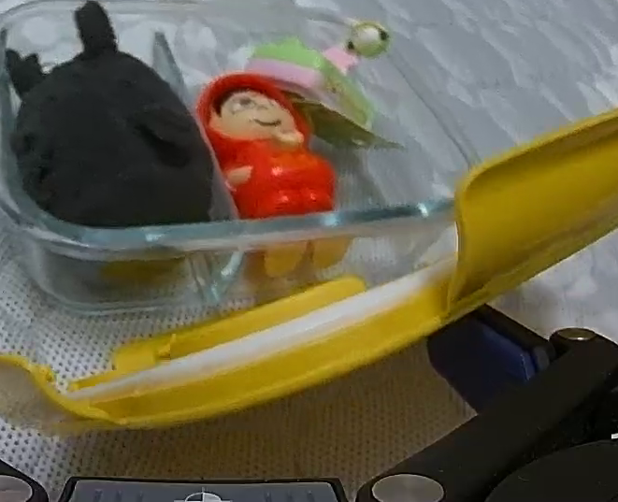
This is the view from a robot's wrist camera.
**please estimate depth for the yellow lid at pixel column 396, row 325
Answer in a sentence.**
As far as I can tell, the yellow lid at pixel column 396, row 325 is 0.132m from the camera.

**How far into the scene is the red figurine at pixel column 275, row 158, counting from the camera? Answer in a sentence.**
The red figurine at pixel column 275, row 158 appears at a camera distance of 0.268m.

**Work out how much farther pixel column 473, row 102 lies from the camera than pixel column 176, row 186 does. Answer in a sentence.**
How much farther pixel column 473, row 102 is than pixel column 176, row 186 from the camera: 0.203m.

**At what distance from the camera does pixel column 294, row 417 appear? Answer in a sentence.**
The camera sees pixel column 294, row 417 at a depth of 0.242m.

